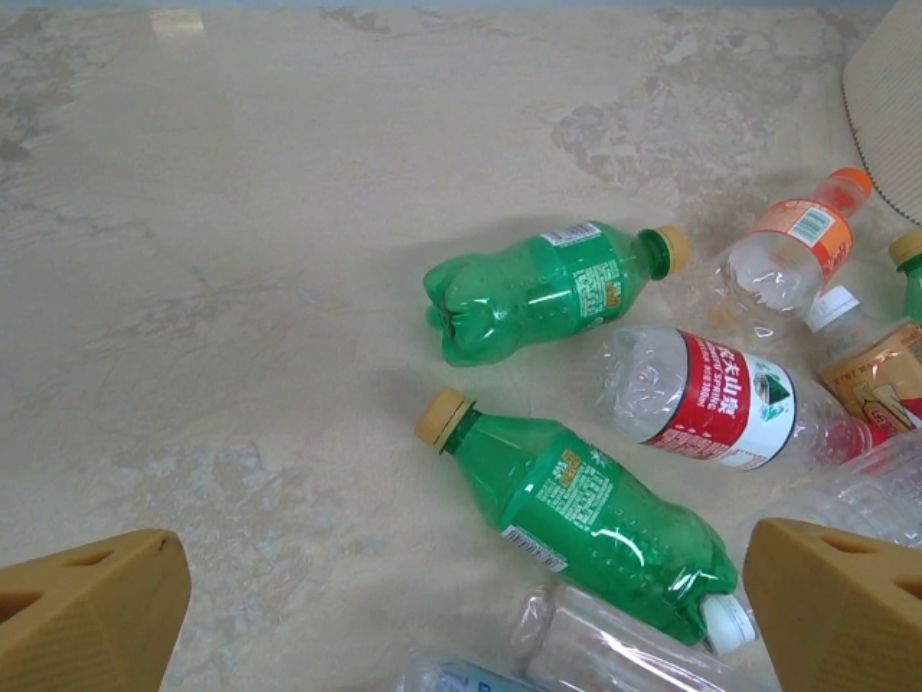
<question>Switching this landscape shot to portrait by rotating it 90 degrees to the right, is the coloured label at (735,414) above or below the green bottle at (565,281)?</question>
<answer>below</answer>
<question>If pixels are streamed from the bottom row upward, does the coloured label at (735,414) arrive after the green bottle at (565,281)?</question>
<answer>no</answer>
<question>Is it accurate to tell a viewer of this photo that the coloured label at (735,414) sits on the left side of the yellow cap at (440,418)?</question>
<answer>no</answer>
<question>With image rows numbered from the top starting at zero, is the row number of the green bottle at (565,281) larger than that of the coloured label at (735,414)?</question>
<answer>no</answer>
